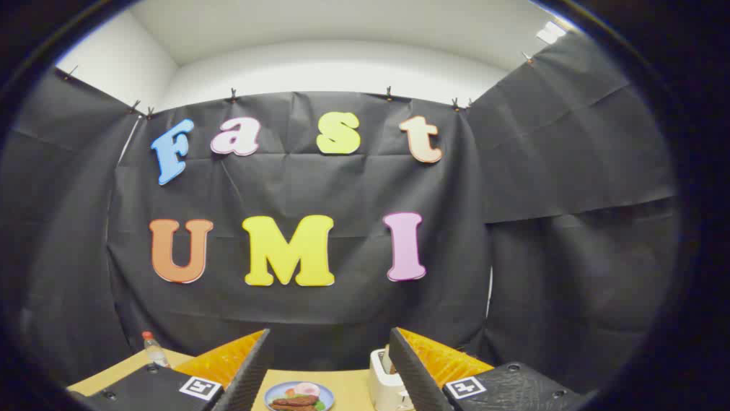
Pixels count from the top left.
Operator: Give the pixel coordinates of the white toaster.
Robot: (389, 387)
